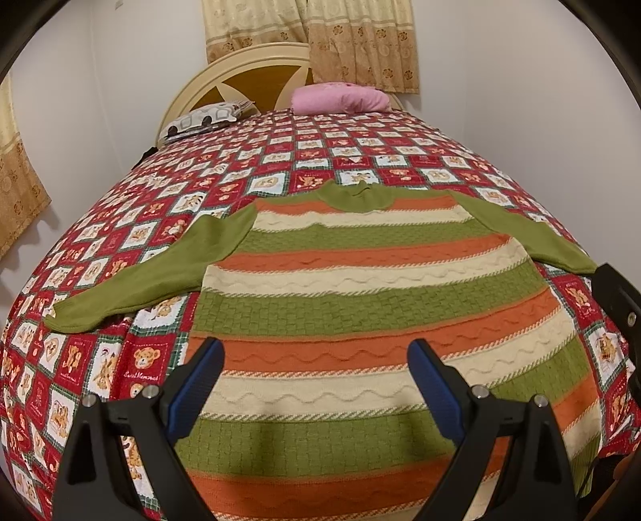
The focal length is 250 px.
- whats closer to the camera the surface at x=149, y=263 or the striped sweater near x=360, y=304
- the striped sweater near x=360, y=304
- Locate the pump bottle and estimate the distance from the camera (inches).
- I can't find the pump bottle in this picture.
